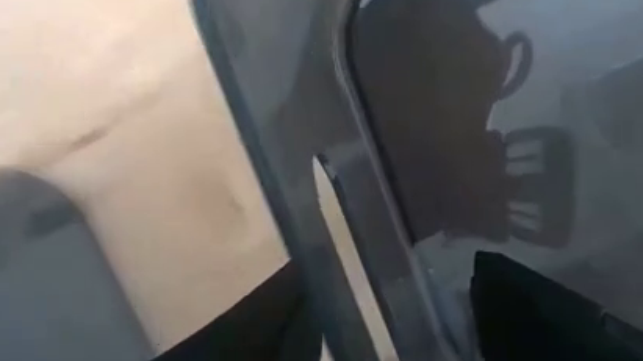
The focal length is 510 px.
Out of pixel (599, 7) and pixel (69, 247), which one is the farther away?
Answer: pixel (69, 247)
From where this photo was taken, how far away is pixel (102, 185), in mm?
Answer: 135mm
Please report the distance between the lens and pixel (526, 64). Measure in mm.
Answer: 115mm
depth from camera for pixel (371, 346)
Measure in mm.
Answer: 135mm
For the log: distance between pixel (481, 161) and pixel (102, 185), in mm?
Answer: 96mm
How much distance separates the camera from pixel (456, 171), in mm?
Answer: 122mm
